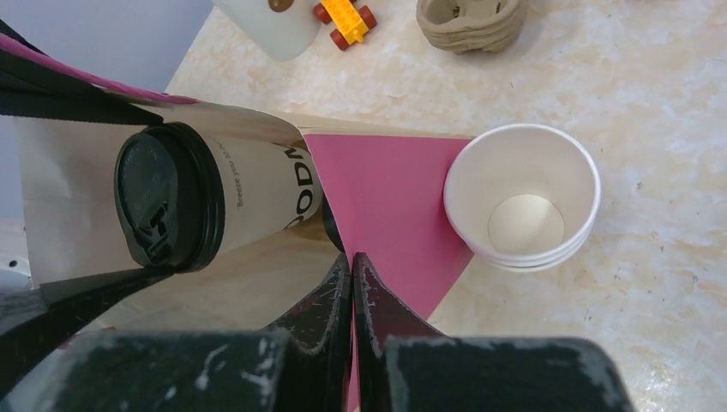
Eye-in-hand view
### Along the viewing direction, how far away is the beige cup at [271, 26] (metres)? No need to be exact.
0.50 m.

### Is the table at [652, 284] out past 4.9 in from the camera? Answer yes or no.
Yes.

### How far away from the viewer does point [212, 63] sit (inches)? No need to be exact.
25 in.

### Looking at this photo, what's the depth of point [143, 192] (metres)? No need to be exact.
0.21 m.

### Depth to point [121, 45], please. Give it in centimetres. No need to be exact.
65 cm.

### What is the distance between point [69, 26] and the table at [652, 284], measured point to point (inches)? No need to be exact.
33 in.

